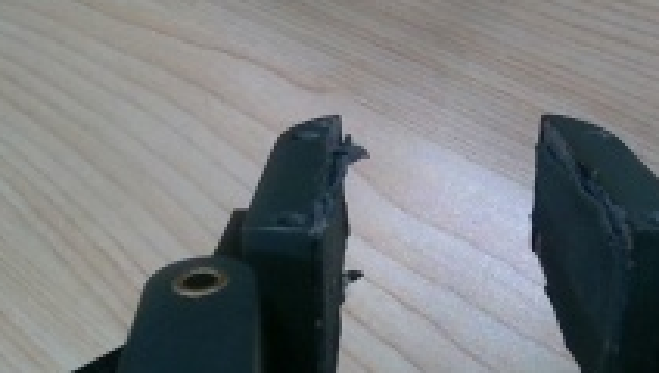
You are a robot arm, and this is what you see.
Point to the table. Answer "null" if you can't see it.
(41, 76)

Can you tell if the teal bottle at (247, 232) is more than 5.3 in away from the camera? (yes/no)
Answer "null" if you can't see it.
null

